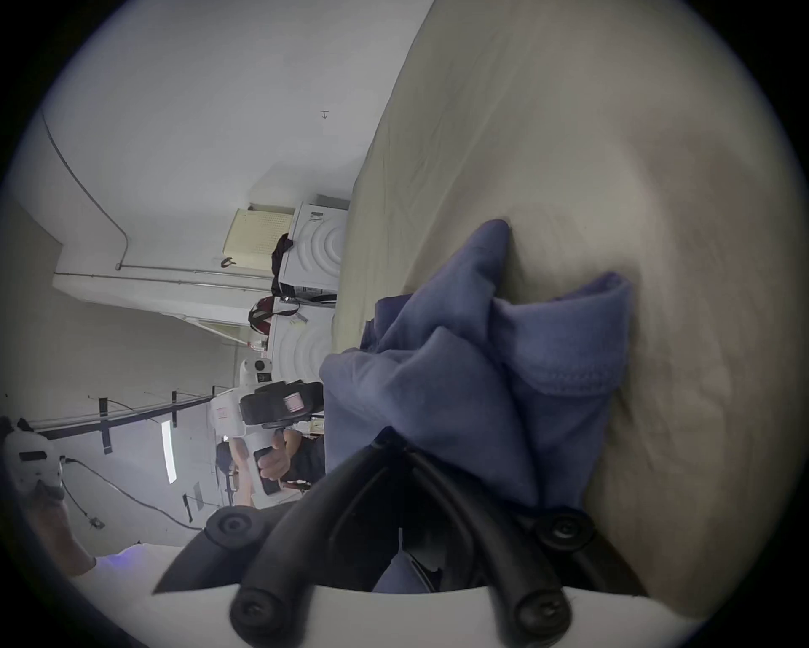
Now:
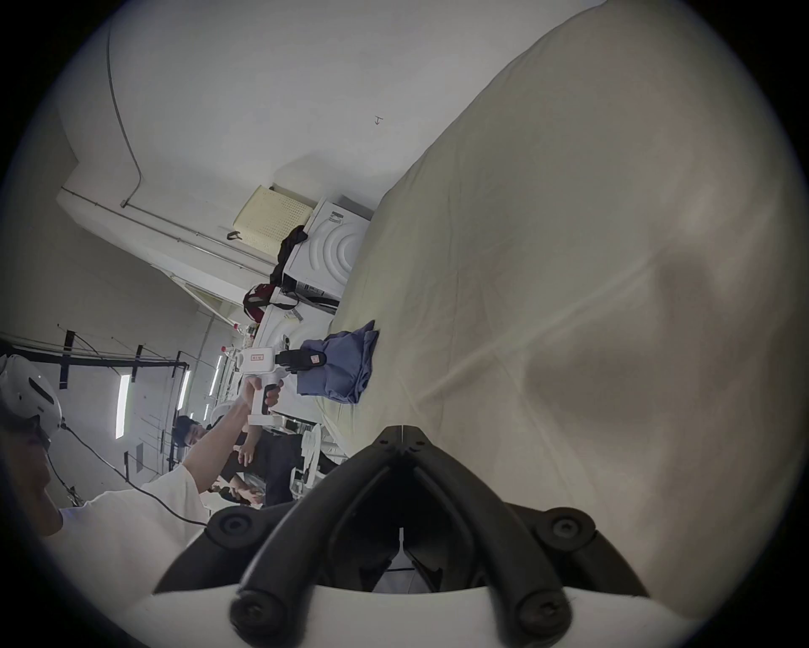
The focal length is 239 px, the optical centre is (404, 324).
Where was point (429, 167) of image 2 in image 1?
[377, 140]
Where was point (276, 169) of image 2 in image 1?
[248, 190]
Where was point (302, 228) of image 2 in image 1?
[287, 236]
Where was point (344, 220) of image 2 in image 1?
[325, 216]
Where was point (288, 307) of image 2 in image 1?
[291, 312]
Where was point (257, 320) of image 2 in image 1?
[266, 333]
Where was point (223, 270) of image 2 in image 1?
[229, 298]
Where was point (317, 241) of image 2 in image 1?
[304, 244]
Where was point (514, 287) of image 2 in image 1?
[416, 211]
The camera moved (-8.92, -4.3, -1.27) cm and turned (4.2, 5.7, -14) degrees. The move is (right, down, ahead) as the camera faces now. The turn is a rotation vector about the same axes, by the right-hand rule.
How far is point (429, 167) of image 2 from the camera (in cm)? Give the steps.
In image 1: (377, 140)
Lens distortion: too large to triangulate
Depth by eye ≈ 65.7 cm
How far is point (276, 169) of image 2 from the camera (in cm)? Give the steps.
In image 1: (248, 190)
Lens distortion: too large to triangulate
Depth by eye ≈ 122.1 cm
